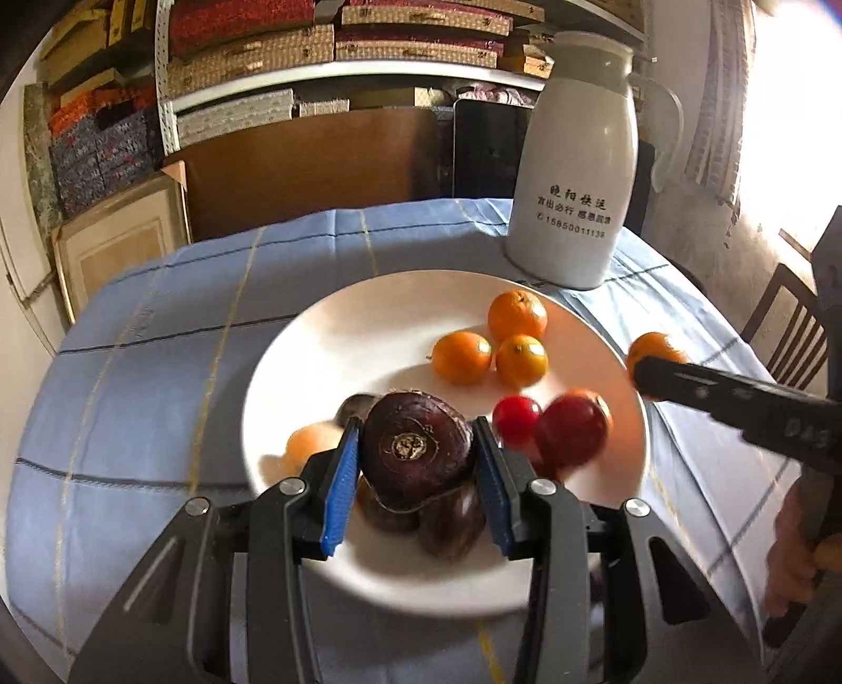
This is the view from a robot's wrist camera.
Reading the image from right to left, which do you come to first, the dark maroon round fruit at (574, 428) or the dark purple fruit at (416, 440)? the dark maroon round fruit
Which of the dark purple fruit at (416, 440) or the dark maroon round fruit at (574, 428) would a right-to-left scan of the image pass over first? the dark maroon round fruit
